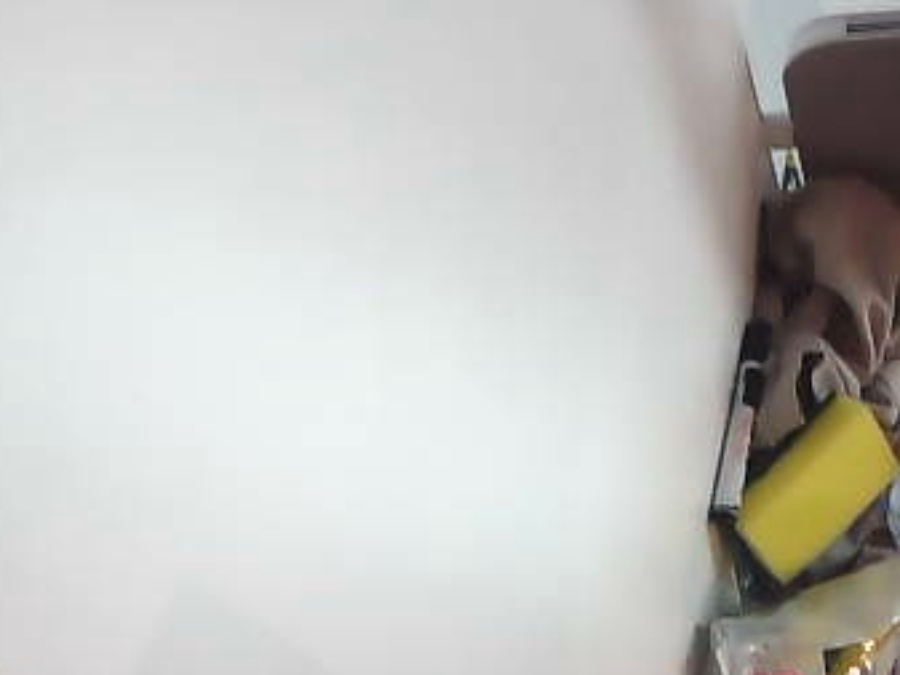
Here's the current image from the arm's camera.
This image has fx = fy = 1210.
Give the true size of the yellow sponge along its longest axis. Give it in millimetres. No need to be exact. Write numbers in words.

one hundred nine millimetres

